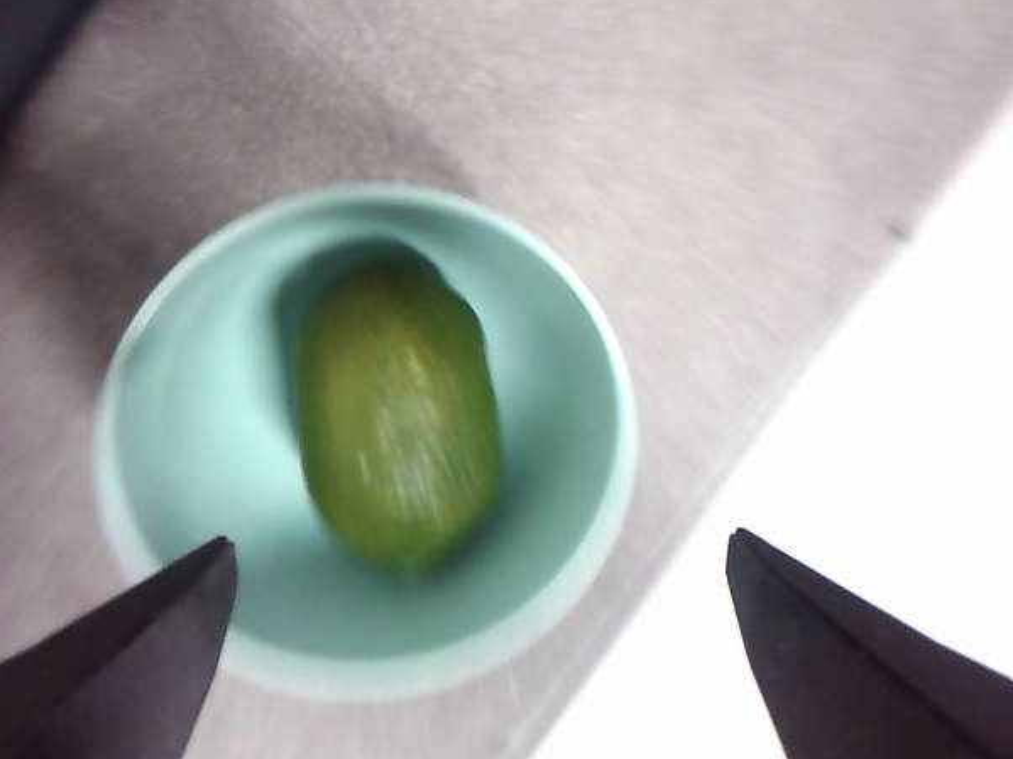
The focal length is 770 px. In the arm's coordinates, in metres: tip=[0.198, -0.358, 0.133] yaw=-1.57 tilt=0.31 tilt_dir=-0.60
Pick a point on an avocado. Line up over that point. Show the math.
Avocado: at (398, 409)
Where the gripper would land: (442, 462)
Offset right in the picture: about -0.010 m
Offset up in the picture: about 0.014 m
Picture right, in the arm's axes = (cos(yaw), sin(yaw)) = (cos(-1.57), sin(-1.57)) = (0.001, -1.000)
Picture up, in the arm's axes = (-sin(yaw), cos(yaw)) = (1.000, 0.001)
Move = offset right * picture right + offset up * picture up = -0.010 * (0.001, -1.000) + 0.014 * (1.000, 0.001) = (0.014, 0.010) m
New position = tip + move = (0.198, -0.358) + (0.014, 0.010) = (0.212, -0.348) m
Length of the move = sqrt(0.014^2 + 0.010^2) = 0.017 m
Lined up to begin with (within 0.02 m)? 0.017 < 0.02, so yes
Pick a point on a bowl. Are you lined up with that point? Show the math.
Bowl: at (195, 431)
Where the gripper would land: (442, 462)
Offset right in the picture: about -0.062 m
Offset up in the picture: about 0.005 m
Picture right, in the arm's axes = (cos(yaw), sin(yaw)) = (cos(-1.57), sin(-1.57)) = (0.001, -1.000)
Picture up, in the arm's axes = (-sin(yaw), cos(yaw)) = (1.000, 0.001)
Move = offset right * picture right + offset up * picture up = -0.062 * (0.001, -1.000) + 0.005 * (1.000, 0.001) = (0.005, 0.062) m
New position = tip + move = (0.198, -0.358) + (0.005, 0.062) = (0.203, -0.296) m
Length of the move = sqrt(0.005^2 + 0.062^2) = 0.062 m
Lined up (within 0.02 m)? 0.062 >= 0.02, so no
